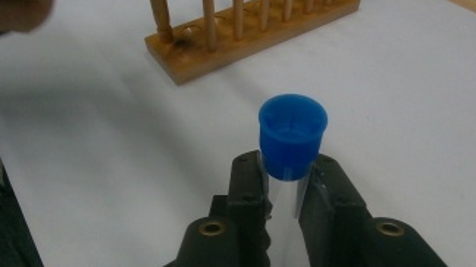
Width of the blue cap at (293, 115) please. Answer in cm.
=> 1.4
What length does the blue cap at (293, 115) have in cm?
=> 2.1
